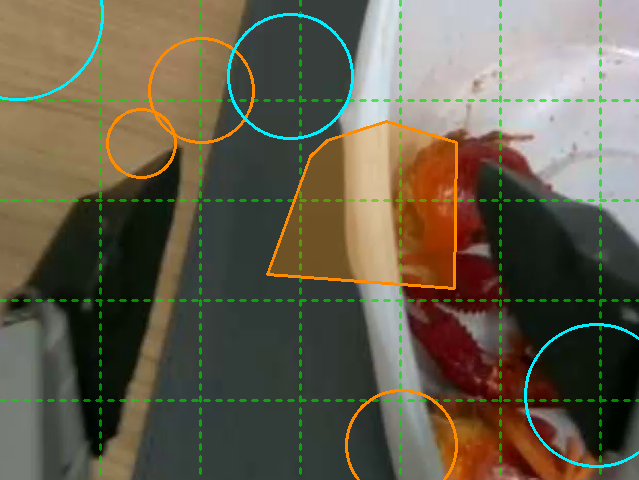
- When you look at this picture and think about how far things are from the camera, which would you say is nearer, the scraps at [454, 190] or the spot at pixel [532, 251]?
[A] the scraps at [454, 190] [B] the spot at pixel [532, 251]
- [B] the spot at pixel [532, 251]
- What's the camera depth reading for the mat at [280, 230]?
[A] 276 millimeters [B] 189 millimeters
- [B] 189 millimeters
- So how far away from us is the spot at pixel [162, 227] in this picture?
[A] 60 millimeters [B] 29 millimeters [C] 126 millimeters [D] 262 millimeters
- [C] 126 millimeters
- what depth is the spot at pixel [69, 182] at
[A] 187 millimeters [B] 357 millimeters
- [A] 187 millimeters
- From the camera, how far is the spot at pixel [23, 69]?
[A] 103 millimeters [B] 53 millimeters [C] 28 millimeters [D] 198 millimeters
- [D] 198 millimeters
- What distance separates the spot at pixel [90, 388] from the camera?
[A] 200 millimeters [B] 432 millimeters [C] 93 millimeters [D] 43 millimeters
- [C] 93 millimeters
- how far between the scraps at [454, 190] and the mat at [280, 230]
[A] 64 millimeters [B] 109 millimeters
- [A] 64 millimeters
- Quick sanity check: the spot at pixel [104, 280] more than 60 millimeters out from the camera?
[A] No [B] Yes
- [B] Yes
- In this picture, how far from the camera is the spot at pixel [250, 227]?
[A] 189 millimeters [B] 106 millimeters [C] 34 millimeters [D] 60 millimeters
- [A] 189 millimeters
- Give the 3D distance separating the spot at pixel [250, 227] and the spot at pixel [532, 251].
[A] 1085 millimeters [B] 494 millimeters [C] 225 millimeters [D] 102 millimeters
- [D] 102 millimeters
